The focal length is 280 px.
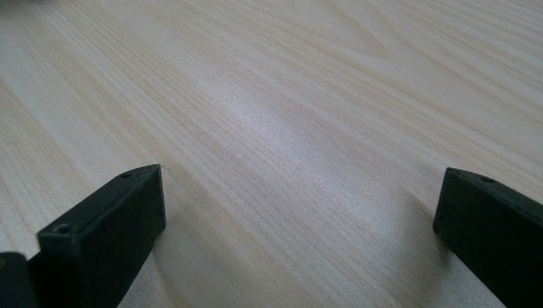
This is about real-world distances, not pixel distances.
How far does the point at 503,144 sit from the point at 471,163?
0.70 inches

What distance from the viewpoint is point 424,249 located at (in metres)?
0.094

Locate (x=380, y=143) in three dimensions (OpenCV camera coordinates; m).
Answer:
(0.044, -0.004, 0.112)

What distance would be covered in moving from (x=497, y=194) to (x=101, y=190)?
0.094 metres

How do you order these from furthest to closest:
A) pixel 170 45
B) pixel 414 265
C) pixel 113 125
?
pixel 170 45 → pixel 113 125 → pixel 414 265

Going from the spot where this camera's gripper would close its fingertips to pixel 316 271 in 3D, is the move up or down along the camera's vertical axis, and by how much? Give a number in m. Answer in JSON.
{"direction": "down", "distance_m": 0.032}

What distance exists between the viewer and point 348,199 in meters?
0.102

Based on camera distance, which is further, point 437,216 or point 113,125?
point 113,125

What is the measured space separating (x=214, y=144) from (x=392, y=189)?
2.79 inches

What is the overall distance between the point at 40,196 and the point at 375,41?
0.160 meters

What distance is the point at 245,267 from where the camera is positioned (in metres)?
0.092

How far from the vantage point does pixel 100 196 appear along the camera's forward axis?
6.4 cm

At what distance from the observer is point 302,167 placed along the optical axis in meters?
0.108

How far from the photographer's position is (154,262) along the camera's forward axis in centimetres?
9.4

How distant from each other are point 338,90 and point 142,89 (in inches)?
3.47

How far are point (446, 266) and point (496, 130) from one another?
0.208 feet

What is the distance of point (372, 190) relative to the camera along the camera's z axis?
10.4 centimetres

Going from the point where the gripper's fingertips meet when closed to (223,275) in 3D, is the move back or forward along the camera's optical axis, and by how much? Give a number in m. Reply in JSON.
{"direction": "back", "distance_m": 0.021}

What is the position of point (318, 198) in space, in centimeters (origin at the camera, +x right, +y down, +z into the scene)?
(1.7, 1.6, 10.2)

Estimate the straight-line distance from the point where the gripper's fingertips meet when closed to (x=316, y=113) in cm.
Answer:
2.7

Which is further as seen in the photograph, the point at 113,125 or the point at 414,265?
the point at 113,125

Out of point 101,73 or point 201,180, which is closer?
point 201,180

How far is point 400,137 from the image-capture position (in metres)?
0.113

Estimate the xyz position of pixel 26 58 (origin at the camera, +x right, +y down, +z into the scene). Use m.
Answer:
(-0.119, -0.046, 0.135)

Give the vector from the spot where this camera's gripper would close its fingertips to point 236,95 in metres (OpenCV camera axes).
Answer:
(-0.024, -0.032, 0.011)

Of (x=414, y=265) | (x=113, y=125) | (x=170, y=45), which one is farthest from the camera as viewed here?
(x=170, y=45)

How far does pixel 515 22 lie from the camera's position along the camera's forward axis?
5.66 inches
